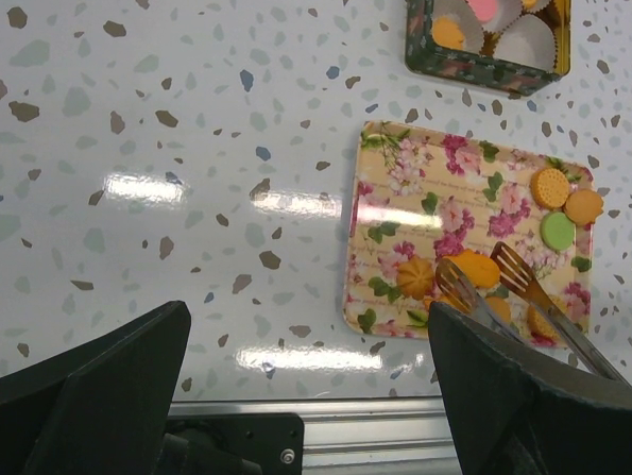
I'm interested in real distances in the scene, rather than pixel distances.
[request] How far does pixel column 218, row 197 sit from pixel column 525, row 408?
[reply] That's roughly 344 mm.
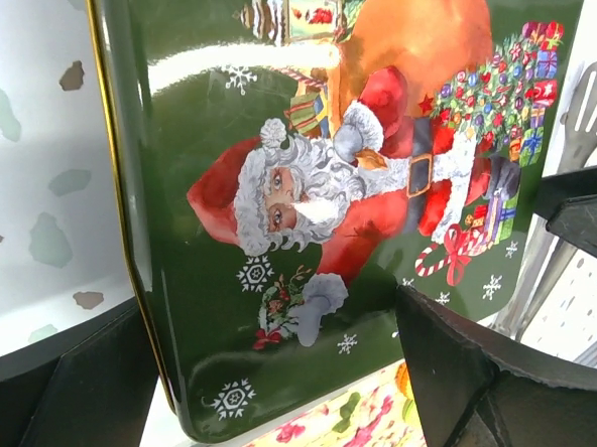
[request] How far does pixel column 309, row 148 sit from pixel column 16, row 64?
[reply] That's roughly 94 mm.
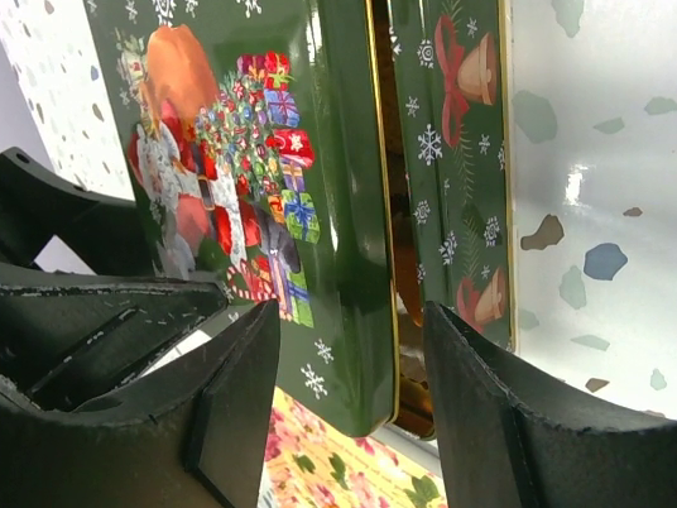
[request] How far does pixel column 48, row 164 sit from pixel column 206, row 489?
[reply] That's roughly 664 mm.
